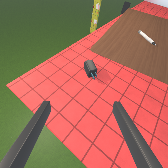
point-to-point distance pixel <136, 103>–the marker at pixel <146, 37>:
39.1 centimeters
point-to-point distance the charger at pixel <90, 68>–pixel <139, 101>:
17.6 centimeters
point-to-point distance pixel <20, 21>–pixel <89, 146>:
259.1 centimeters
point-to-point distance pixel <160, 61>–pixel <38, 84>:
47.8 centimeters
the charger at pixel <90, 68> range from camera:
29.6 centimeters
